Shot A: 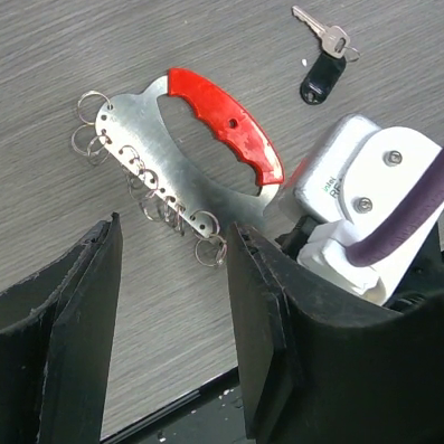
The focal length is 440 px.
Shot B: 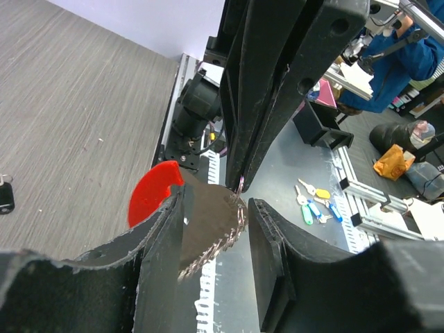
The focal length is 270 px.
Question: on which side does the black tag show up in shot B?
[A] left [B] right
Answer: [A] left

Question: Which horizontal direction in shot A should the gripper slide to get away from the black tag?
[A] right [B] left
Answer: [B] left

